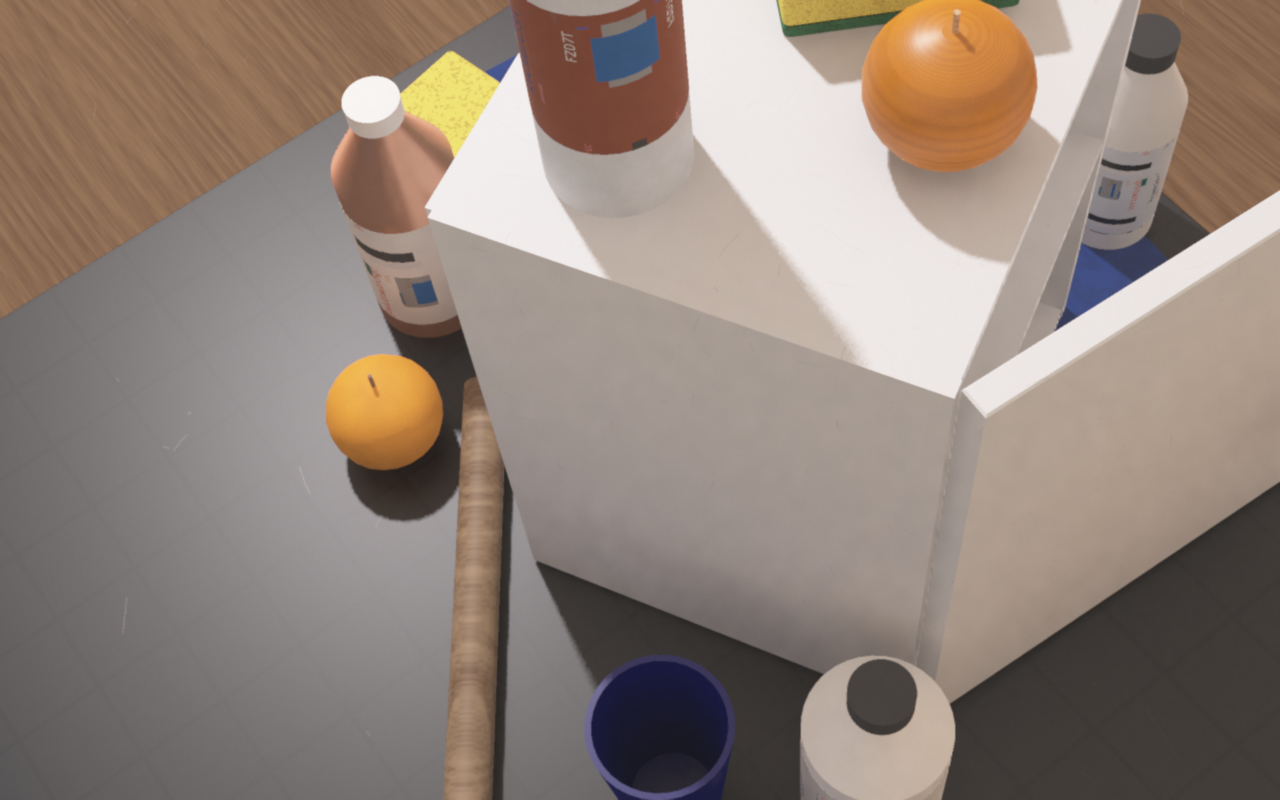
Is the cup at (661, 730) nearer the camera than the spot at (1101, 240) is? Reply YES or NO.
YES

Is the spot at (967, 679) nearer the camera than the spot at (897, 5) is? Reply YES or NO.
NO

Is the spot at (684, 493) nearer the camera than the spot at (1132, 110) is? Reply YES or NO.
YES

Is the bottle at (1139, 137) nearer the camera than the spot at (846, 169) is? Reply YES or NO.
NO

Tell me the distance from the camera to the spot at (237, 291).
107.8cm

